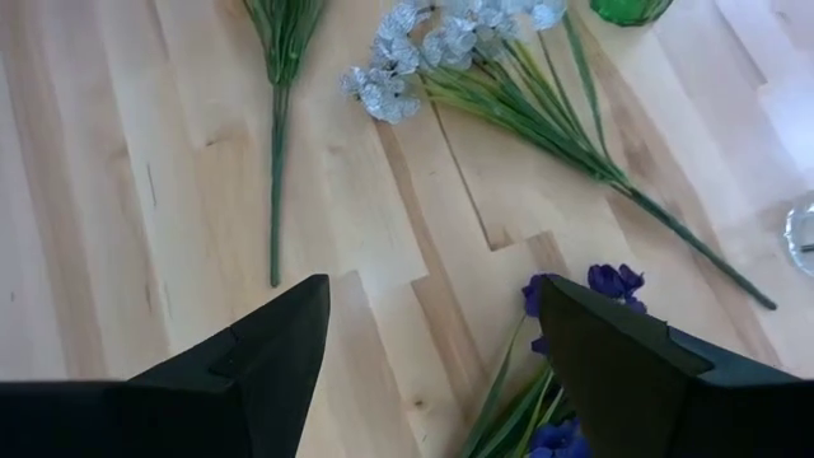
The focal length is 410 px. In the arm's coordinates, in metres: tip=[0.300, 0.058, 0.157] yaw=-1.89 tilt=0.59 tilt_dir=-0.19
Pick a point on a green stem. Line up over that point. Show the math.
Green stem: pixel (628, 191)
Where the gripper would land: (443, 310)
Gap right in the image ≈ 0.125 m
Gap up in the image ≈ 0.078 m
Image right, in the arm's axes = (cos(yaw), sin(yaw)) = (cos(-1.89), sin(-1.89)) = (-0.314, -0.949)
Image up, in the arm's axes = (-sin(yaw), cos(yaw)) = (0.949, -0.314)
Move = gap right × image right + gap up × image up = 0.125 × (-0.314, -0.949) + 0.078 × (0.949, -0.314) = (0.035, -0.143) m
Goal = tip + move = (0.300, 0.058) + (0.035, -0.143) = (0.335, -0.085) m
Length of the move = √(0.035² + (-0.143)²) = 0.147 m
Lined up before moving (within 0.02 m)? 0.147 ≥ 0.02, so no
